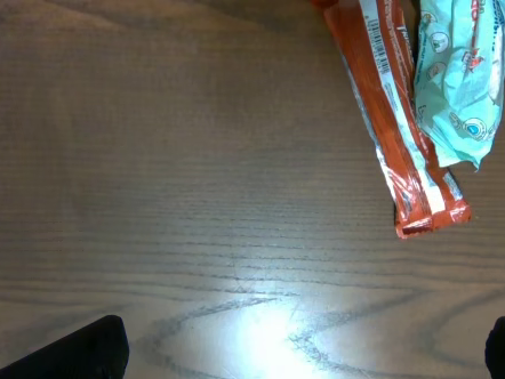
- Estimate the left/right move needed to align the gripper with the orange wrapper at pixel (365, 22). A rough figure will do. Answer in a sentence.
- I'd say 35 mm right.
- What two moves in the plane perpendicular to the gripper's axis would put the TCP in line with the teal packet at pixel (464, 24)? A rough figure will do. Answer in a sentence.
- The alignment correction needed for the teal packet at pixel (464, 24) in the gripper's own frame is 89 mm right and 73 mm up.
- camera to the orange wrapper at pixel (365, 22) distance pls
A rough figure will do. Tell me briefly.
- Close to 213 mm.
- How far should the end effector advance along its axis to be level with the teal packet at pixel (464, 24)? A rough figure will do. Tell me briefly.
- Approx. 159 mm.
